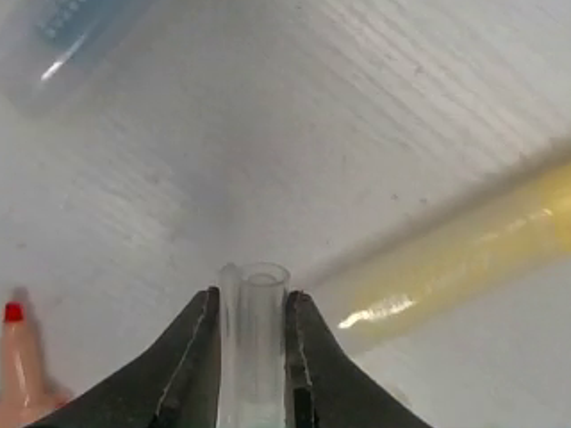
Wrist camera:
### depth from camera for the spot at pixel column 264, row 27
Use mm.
approx. 191 mm

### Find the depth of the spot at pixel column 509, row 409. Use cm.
approx. 22.7 cm

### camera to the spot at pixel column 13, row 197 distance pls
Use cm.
approx. 19.9 cm

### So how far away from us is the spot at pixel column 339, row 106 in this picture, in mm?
approx. 198 mm

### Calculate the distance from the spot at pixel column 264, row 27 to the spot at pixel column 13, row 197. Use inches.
approx. 3.4 in

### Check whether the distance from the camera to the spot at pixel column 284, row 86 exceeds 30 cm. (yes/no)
no

